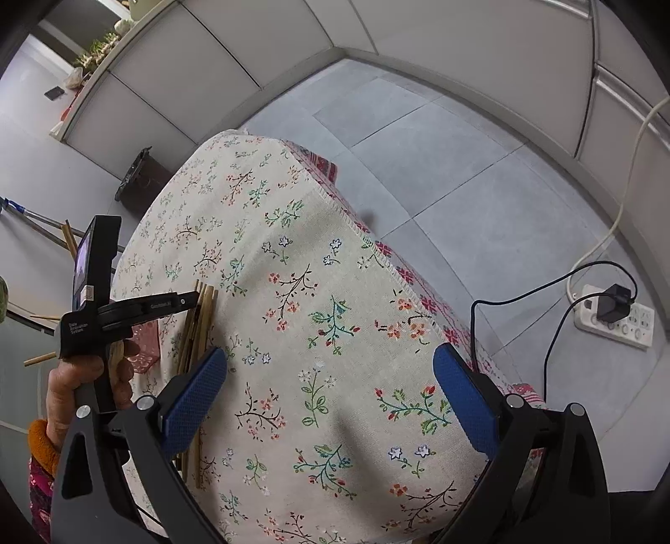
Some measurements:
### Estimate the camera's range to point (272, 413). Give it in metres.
About 0.189 metres from the camera.

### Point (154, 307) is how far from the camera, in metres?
Estimated at 0.178 metres.

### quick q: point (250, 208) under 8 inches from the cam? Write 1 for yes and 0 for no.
0

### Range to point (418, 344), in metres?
Around 0.158 metres.

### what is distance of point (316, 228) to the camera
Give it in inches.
Estimated at 8.7 inches.

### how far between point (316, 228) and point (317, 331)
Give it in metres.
Roughly 0.088 metres in a straight line.

